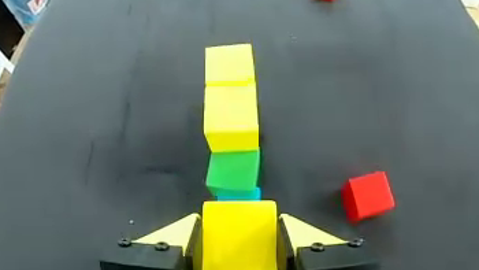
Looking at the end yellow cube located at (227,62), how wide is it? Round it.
0.03 m
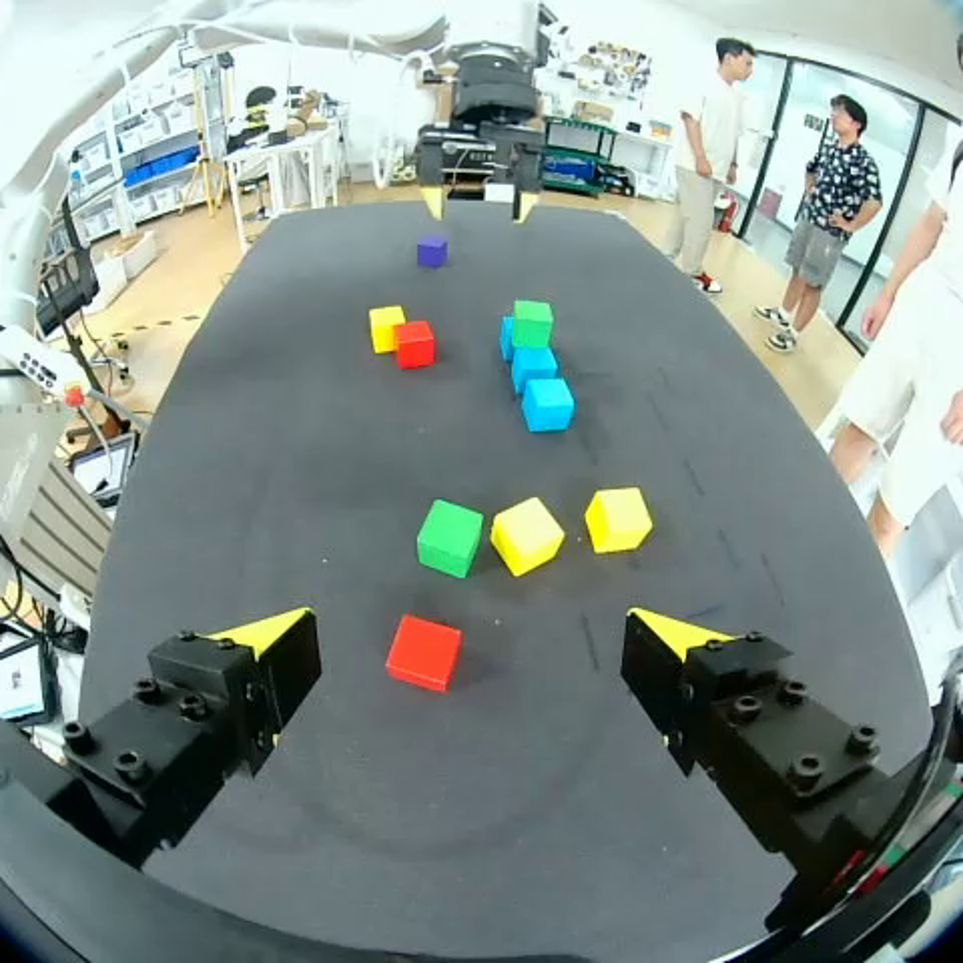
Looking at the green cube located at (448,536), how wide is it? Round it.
0.03 m
